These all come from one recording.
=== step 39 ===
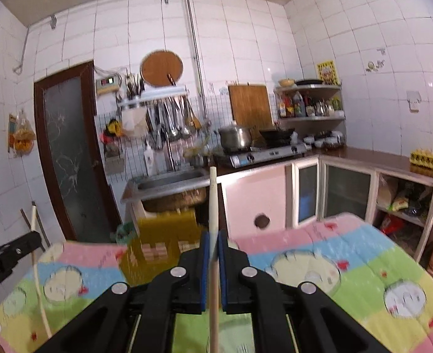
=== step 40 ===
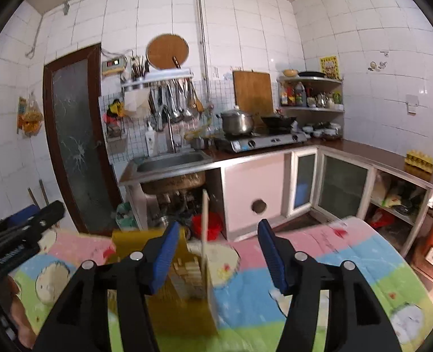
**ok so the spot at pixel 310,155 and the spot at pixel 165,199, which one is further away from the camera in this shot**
the spot at pixel 165,199

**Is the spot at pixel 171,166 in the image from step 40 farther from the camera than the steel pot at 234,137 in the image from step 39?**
no

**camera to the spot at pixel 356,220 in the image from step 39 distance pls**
0.42 m

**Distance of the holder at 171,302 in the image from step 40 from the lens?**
0.14 m

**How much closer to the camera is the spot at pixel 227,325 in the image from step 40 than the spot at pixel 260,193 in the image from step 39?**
1.17 m

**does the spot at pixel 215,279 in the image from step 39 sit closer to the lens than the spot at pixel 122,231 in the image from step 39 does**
yes

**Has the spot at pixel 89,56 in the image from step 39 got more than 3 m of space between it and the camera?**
no

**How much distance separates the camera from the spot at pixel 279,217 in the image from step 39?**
1.50 m

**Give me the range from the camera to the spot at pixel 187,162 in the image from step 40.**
1.12 m

